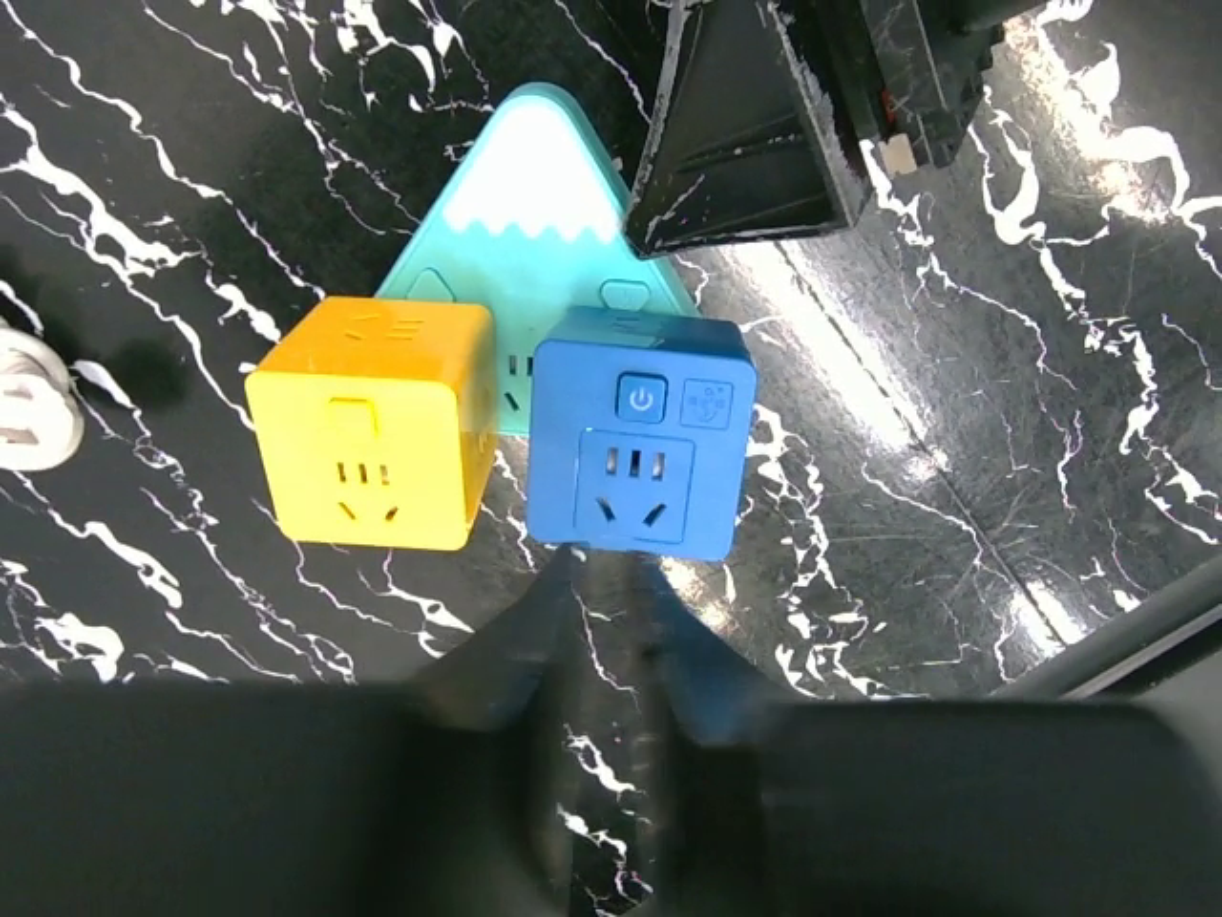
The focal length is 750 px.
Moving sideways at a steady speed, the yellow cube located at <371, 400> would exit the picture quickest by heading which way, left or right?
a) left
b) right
a
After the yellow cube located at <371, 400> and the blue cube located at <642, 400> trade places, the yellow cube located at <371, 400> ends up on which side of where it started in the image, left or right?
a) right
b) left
a
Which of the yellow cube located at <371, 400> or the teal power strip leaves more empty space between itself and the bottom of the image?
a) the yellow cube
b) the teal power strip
b
